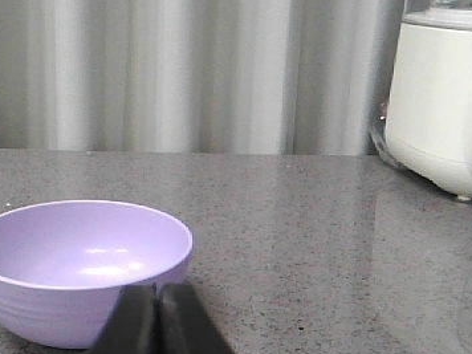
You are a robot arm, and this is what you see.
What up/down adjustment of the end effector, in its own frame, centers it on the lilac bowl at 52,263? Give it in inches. Shift 5.6 inches down.
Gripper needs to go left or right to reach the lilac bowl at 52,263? Left, I think.
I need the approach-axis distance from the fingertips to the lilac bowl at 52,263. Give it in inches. It's 11.0 inches.
